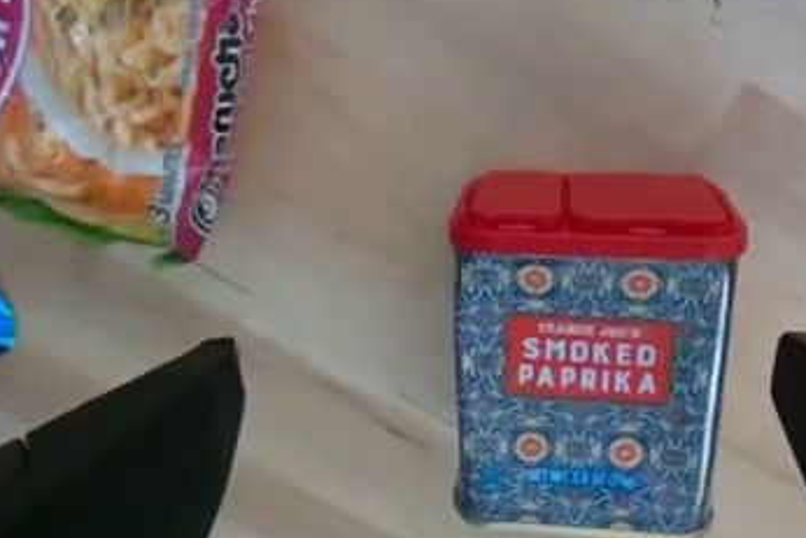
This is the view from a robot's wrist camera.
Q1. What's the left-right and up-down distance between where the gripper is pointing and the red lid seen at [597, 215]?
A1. 0.020 m right, then 0.004 m up.

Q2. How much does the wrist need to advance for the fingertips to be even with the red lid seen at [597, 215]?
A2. 0.062 m.

